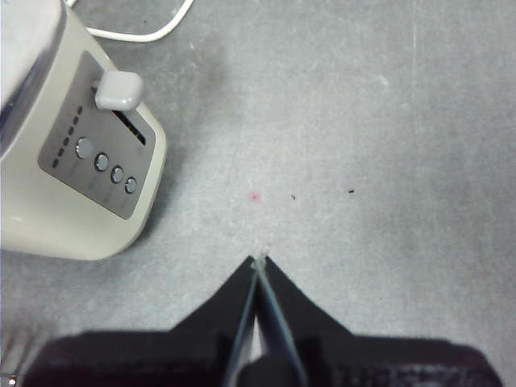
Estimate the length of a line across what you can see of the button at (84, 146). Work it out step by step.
Physical size: about 1.3 cm
Endpoints: (84, 137), (84, 158)
Size in the image = 158 - 137 = 21 px
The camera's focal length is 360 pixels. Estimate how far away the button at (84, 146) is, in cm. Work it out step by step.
Depth = focal length * physical size / size in the image = 360 * 1.3 / 21 = 22.3 cm
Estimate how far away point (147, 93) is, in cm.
40.3
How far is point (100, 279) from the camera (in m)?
0.33
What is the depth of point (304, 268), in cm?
31.2
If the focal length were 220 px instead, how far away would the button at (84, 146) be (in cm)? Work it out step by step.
Depth = focal length * physical size / size in the image = 220 * 1.3 / 21 = 13.6 cm
